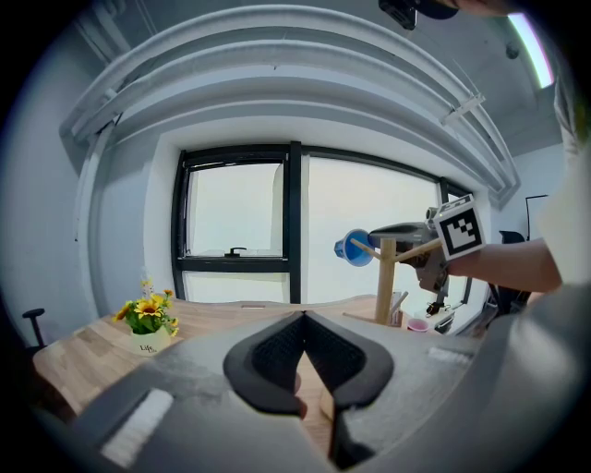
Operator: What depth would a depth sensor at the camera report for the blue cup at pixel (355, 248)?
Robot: ~26.2cm
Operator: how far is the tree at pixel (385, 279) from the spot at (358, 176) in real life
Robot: ~112.0cm
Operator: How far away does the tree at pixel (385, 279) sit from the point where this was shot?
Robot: ~17.0cm
